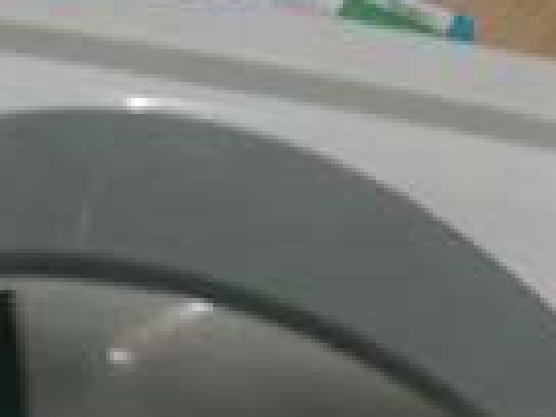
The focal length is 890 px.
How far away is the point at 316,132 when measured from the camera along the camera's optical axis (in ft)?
0.54

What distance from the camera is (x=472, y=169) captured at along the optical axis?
16.2 cm

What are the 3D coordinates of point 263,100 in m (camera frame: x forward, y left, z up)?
(0.168, 0.002, 0.020)

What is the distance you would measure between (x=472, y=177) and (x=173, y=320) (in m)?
0.06

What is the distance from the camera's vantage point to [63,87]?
0.17m

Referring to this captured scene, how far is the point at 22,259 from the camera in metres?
0.09

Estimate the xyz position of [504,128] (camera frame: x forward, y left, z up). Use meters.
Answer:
(0.164, -0.042, 0.014)

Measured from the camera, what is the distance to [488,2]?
0.39m

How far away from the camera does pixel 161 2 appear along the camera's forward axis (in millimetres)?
173

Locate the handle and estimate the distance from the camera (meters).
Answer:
(177, 206), 0.099 meters

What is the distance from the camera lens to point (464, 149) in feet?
0.54

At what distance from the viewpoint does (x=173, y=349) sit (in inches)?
5.05

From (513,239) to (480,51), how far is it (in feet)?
0.13

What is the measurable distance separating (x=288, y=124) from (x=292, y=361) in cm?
5.3
